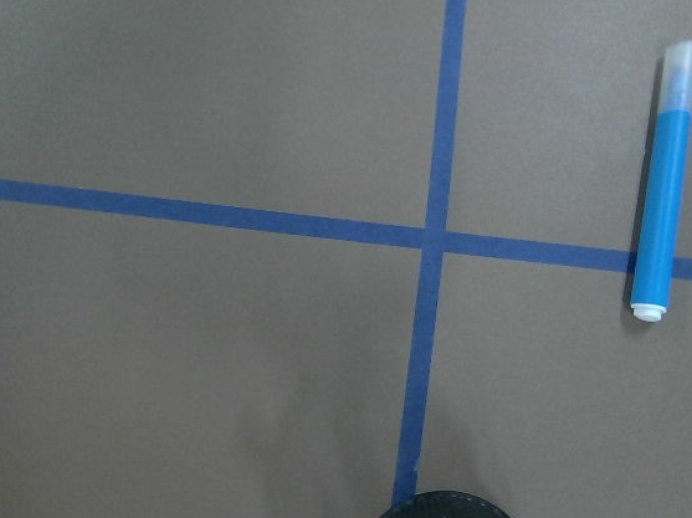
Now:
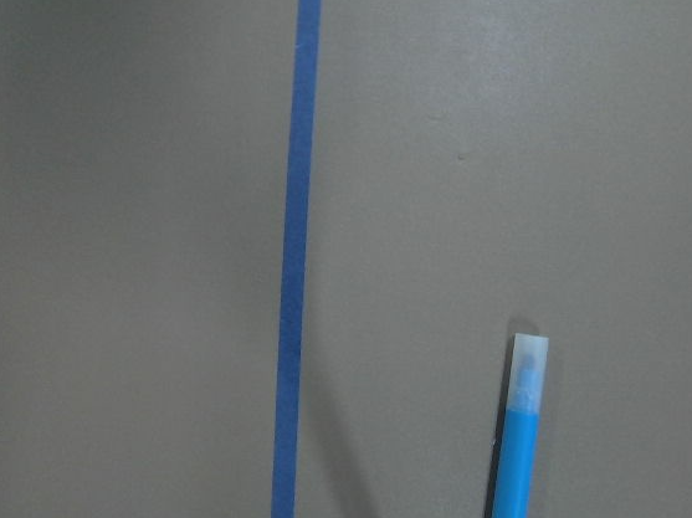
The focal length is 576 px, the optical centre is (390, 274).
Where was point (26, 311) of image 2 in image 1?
[235, 11]
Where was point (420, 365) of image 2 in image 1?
[571, 77]
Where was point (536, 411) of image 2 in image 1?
[688, 109]
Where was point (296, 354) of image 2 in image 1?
[456, 60]
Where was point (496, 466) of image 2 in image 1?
[646, 175]
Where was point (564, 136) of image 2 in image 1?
out of view
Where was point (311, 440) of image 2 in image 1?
[466, 135]
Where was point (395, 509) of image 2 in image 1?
[544, 205]
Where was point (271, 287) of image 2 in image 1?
[437, 3]
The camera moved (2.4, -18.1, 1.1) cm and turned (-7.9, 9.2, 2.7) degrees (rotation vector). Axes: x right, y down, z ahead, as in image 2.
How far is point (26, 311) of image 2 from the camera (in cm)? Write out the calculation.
Same point in image 1: (235, 11)
Lens distortion: small
Corrected for the turn = (235, 11) rotated by (7.9, -9.2, -2.7) degrees = (96, -102)
Shift in y = -102 - 311 = -413 px
Pixels from centre = -102 - 274 = -376 px
Depth = (focal length · move down - pixels from centre · move ahead) / shift = (576 · (-18.1) - (-376) · 1.1) / (-413) = (-10425.6 - (-413.6)) / (-413) = -10012 / (-413) = 24.2 cm
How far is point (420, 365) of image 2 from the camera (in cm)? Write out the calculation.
Same point in image 1: (571, 77)
Lens distortion: small
Corrected for the turn = (571, 77) rotated by (7.9, -9.2, -2.7) degrees = (470, -14)
Shift in y = -14 - 365 = -379 px
Pixels from centre = -14 - 274 = -288 px
Depth = (focal length · move down - pixels from centre · move ahead) / shift = (576 · (-18.1) - (-288) · 1.1) / (-379) = (-10425.6 - (-316.8)) / (-379) = -10108.8 / (-379) = 26.7 cm
